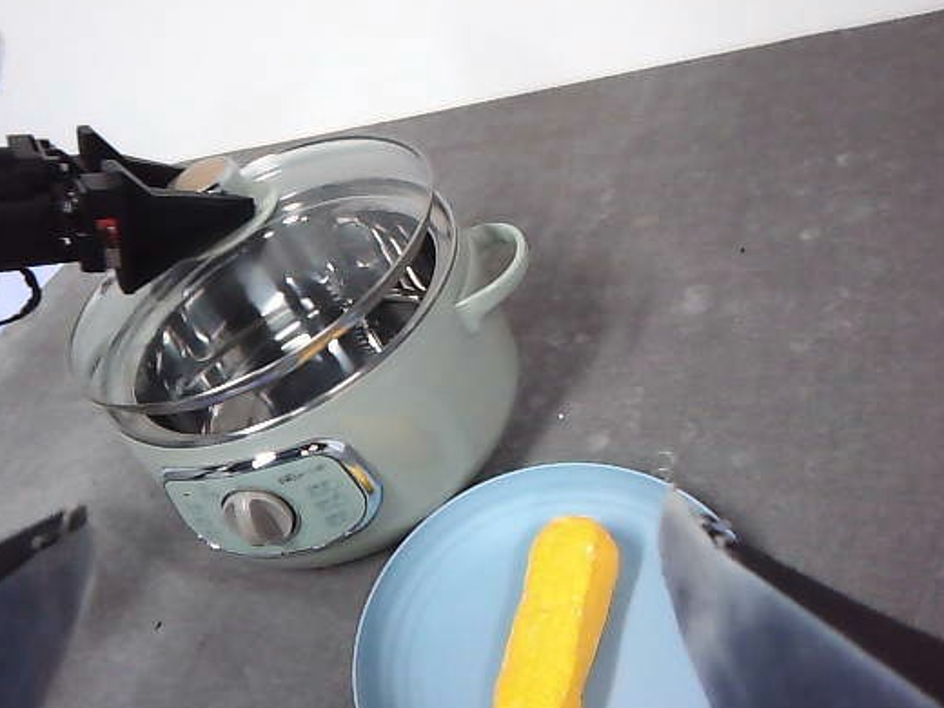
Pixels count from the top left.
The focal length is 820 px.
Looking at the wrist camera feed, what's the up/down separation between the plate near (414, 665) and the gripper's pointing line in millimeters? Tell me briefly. Just 226 millimeters down.
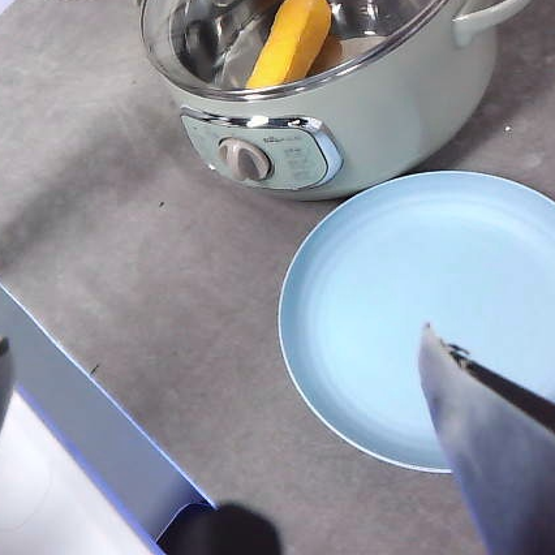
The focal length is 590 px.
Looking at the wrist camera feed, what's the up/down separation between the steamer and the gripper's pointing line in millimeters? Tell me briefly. Just 22 millimeters up.
